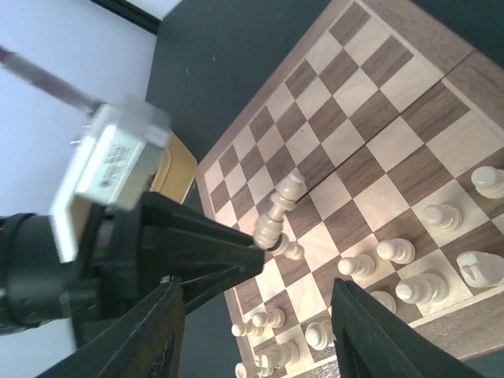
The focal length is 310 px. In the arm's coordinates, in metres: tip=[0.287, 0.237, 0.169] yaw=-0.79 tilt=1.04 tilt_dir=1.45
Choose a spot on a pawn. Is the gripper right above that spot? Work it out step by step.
Pawn: pixel (398, 251)
Going straight down, the gripper lands at: (394, 290)
Error right in the picture ≈ -0.006 m
Error up in the picture ≈ 0.022 m
Picture right, in the arm's axes = (cos(yaw), sin(yaw)) = (cos(-0.79), sin(-0.79)) = (0.704, -0.710)
Picture up, in the arm's axes = (-sin(yaw), cos(yaw)) = (0.710, 0.704)
Move = error right · picture right + error up · picture up = -0.006 · (0.704, -0.710) + 0.022 · (0.710, 0.704) = (0.011, 0.020) m
New position = tip + move = (0.287, 0.237) + (0.011, 0.020) = (0.298, 0.257) m
Length of the move = √(0.011² + 0.020²) = 0.023 m
Lined up (within 0.02 m)? 0.023 ≥ 0.02, so no
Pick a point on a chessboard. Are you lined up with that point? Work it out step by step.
Chessboard: pixel (373, 113)
Going straight down, the gripper lands at: (394, 290)
Error right in the picture ≈ -0.017 m
Error up in the picture ≈ 0.125 m
Picture right, in the arm's axes = (cos(yaw), sin(yaw)) = (cos(-0.79), sin(-0.79)) = (0.704, -0.710)
Picture up, in the arm's axes = (-sin(yaw), cos(yaw)) = (0.710, 0.704)
Move = error right · picture right + error up · picture up = -0.017 · (0.704, -0.710) + 0.125 · (0.710, 0.704) = (0.077, 0.100) m
New position = tip + move = (0.287, 0.237) + (0.077, 0.100) = (0.364, 0.337) m
Length of the move = √(0.077² + 0.100²) = 0.126 m
Lined up (within 0.02 m)? 0.126 ≥ 0.02, so no
